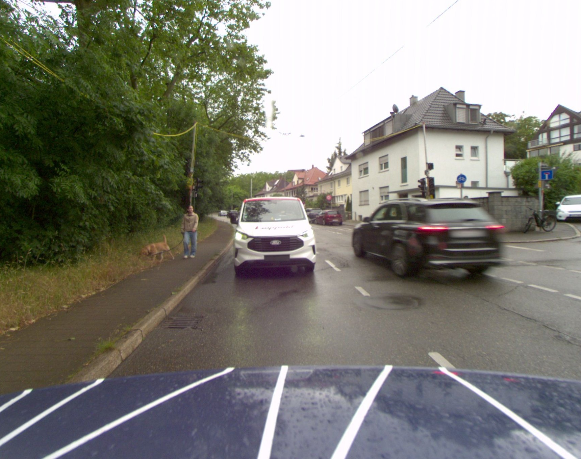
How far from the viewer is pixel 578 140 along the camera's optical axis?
1944 inches

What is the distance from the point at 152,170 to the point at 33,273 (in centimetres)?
335

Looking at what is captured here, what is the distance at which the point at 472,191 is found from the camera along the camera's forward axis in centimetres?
2093

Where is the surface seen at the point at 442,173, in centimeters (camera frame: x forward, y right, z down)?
(2416, 1191, -443)

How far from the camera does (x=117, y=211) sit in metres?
9.64

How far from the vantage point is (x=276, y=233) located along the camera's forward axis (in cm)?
708

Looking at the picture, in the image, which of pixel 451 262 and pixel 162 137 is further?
pixel 162 137

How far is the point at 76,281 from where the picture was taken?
5458mm

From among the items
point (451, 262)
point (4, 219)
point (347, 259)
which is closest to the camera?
point (451, 262)

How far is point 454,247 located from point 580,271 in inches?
190

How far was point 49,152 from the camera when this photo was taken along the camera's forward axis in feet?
20.7

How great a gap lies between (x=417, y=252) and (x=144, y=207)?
8.46 m

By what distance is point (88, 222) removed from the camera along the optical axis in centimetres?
796

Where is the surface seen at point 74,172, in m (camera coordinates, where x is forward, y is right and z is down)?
(5.80, -4.17, -1.10)

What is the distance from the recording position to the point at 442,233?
17.7 feet

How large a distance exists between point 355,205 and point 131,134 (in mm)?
31509

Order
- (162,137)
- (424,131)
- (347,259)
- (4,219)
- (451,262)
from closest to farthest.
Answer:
(451,262), (4,219), (347,259), (162,137), (424,131)

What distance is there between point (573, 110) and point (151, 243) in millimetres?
69170

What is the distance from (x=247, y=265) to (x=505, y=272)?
4732mm

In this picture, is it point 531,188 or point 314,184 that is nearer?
point 531,188

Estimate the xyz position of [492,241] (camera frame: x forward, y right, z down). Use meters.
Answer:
(5.05, 3.27, 0.18)

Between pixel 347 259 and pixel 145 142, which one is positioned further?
pixel 347 259

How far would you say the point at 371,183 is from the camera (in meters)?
31.4
